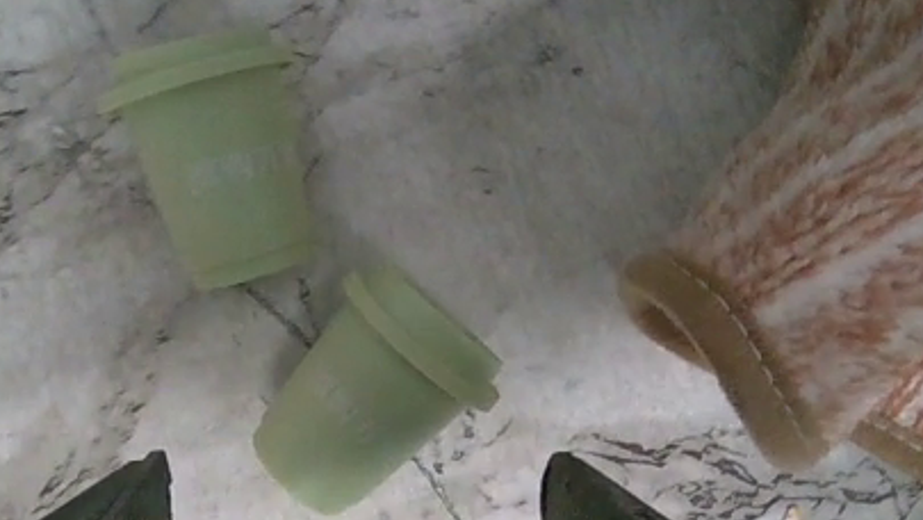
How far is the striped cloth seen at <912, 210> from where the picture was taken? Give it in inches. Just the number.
4.8
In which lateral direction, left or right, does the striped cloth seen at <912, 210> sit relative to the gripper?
right
